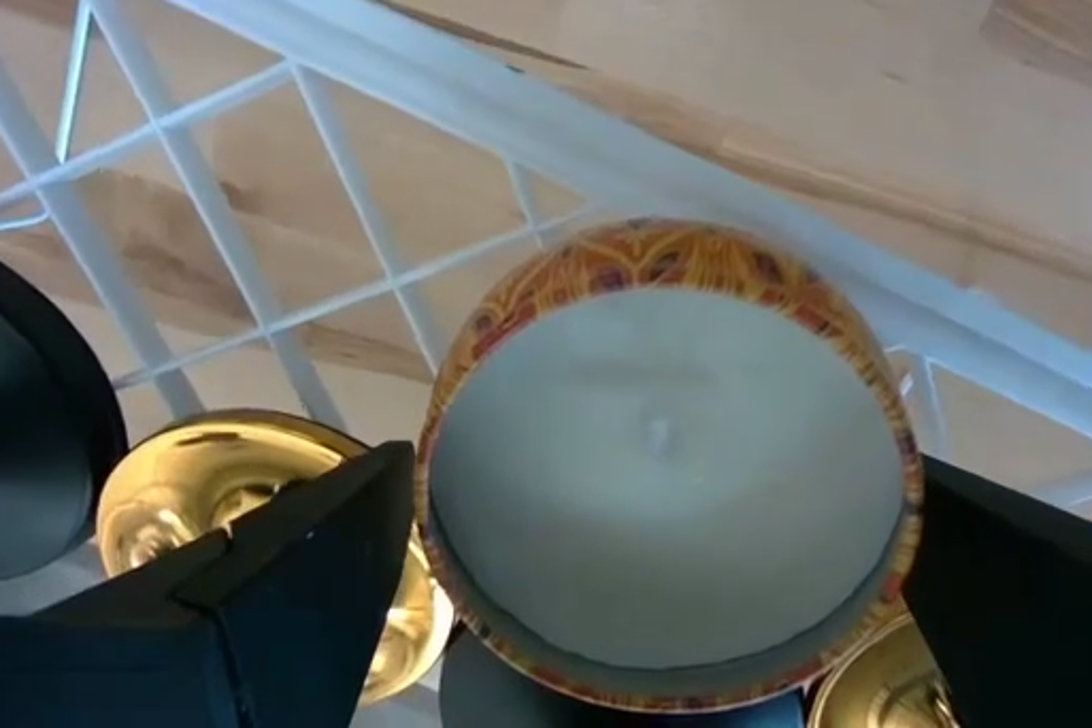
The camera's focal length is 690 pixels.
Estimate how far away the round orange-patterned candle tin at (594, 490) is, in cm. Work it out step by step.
Real span ≈ 6.0 cm
Edge pixels: (425, 547), (894, 391)
Apparent span = sqrt((894 - 425)^2 + (547 - 391)^2) = 494 px
Distance from the camera = focal length * real span / apparent span = 690 * 6.0 / 494 = 8.4 cm
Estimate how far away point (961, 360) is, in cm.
10.5
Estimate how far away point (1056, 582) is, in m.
0.07
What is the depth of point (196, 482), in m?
0.12
